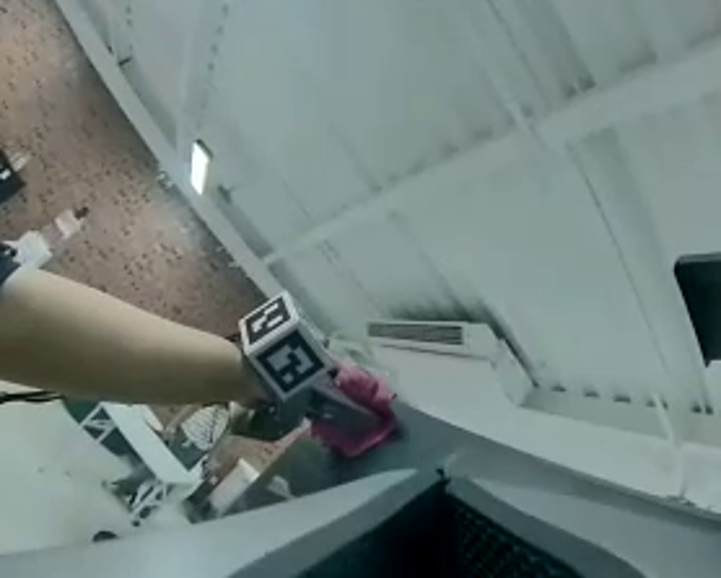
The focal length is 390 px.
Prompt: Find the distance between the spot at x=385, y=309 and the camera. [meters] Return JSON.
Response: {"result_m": 3.46}

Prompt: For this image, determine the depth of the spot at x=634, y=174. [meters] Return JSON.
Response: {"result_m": 1.11}

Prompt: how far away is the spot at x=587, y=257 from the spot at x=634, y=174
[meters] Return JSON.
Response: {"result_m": 0.48}

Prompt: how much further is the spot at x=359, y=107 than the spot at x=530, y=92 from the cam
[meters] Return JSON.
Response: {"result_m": 0.74}

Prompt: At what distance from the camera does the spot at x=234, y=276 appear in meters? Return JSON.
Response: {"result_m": 4.44}

